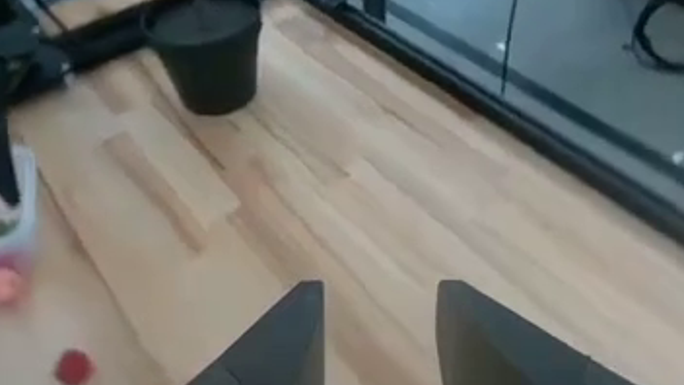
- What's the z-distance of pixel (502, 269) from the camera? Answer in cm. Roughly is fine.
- I'd say 51 centimeters.
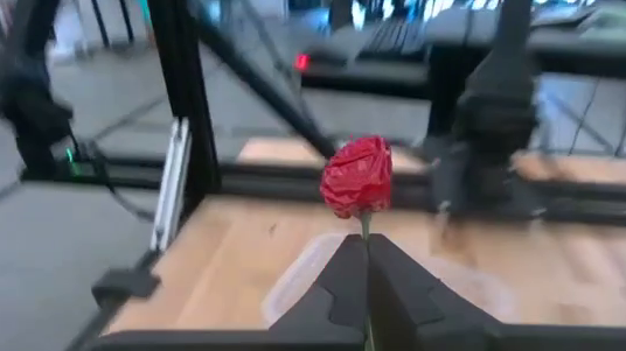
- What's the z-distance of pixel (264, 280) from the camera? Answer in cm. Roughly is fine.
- I'd say 38 centimeters.
